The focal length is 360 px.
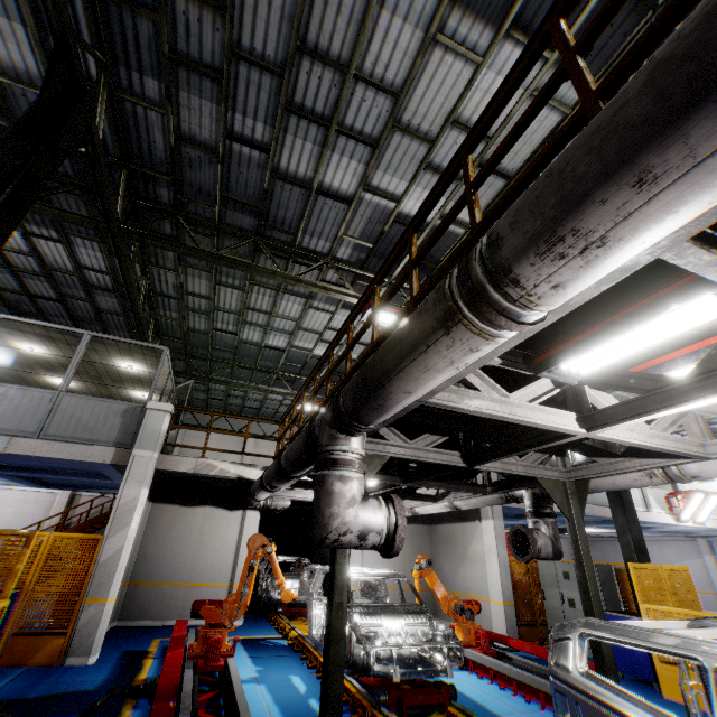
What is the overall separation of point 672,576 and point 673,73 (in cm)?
1140

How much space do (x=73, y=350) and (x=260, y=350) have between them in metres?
5.87

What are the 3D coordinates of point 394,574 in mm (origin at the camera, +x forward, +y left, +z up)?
(7547, -766, -4540)

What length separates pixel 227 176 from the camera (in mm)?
7723

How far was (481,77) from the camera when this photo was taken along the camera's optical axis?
5.92 meters

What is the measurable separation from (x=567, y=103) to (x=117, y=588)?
13.0 m

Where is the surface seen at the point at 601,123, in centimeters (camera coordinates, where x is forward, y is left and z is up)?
(119, -81, 78)

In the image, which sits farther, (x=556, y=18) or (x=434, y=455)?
(x=434, y=455)

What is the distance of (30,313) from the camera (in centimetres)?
1289

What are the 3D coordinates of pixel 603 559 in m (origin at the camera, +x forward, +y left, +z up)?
(25.97, -17.73, -14.57)

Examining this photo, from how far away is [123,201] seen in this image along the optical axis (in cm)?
767

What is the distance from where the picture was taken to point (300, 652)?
8.58 metres

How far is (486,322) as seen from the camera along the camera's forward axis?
1.78m

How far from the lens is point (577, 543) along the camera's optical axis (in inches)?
216

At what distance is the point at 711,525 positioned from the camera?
627 inches

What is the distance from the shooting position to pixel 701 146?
100 cm

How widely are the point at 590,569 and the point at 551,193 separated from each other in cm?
613

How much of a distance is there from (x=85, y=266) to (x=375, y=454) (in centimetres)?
1072

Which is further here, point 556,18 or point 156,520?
point 156,520

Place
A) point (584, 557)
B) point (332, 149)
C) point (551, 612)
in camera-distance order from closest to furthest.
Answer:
point (584, 557) → point (332, 149) → point (551, 612)

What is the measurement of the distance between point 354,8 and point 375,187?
2950mm

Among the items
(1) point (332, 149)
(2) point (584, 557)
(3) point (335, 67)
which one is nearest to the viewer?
(2) point (584, 557)

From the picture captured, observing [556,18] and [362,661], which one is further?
[362,661]
